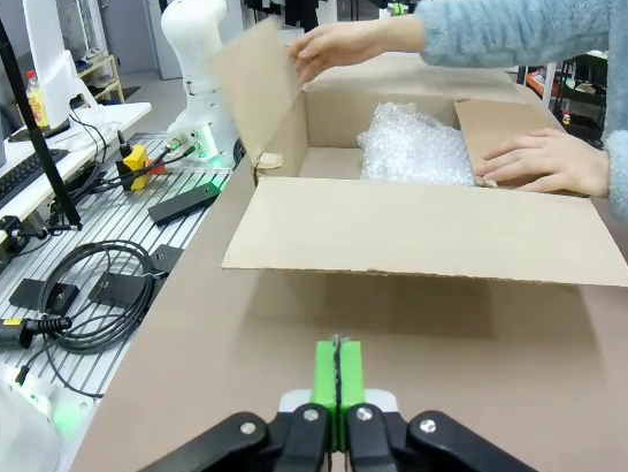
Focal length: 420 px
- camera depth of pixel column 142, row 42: 332 centimeters.
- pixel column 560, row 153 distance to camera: 36 centimeters.
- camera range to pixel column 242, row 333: 38 centimeters.
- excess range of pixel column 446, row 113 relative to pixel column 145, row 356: 17 centimeters.
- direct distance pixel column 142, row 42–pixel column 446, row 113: 365 centimeters.
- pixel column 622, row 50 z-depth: 40 centimeters.
